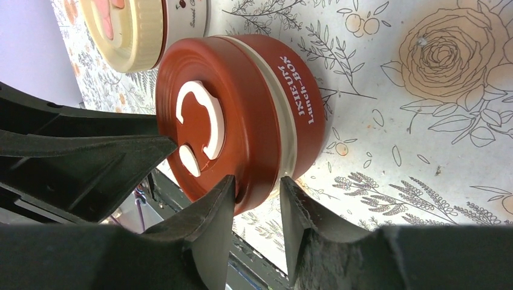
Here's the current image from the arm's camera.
The gripper needs to line up with the cream-lidded bowl located at <136, 27>; what side-to-side move does that take? (Unit: millimetres) Answer in JSON. Positive means right. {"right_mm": -85}
please estimate depth for the cream-lidded bowl located at <136, 27>
(Unit: millimetres) Answer in JSON. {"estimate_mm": 182}
